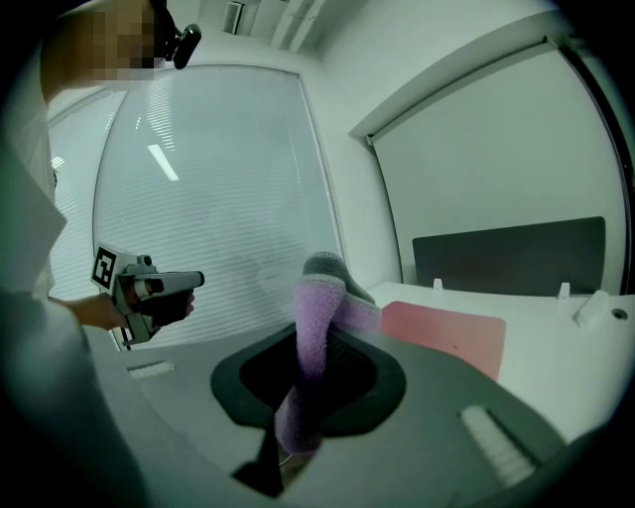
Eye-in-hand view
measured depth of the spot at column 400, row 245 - 93.4cm.
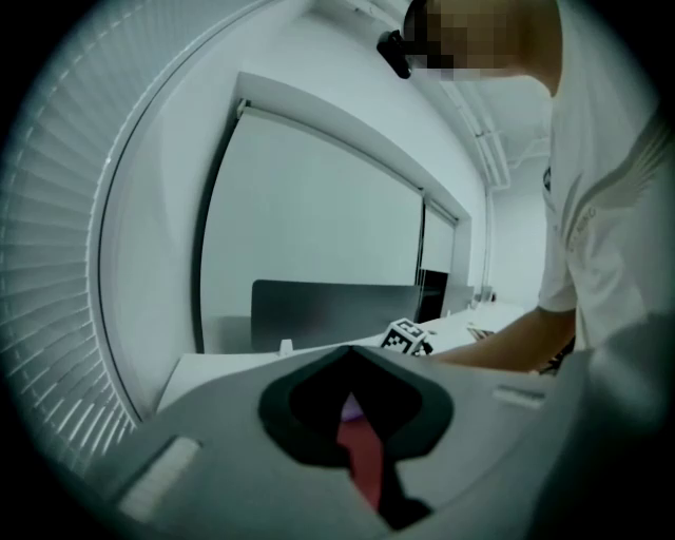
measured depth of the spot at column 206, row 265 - 48.9cm.
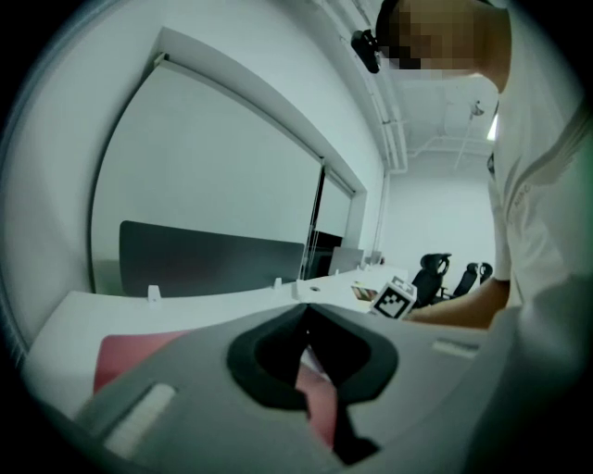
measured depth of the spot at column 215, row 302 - 45.6cm.
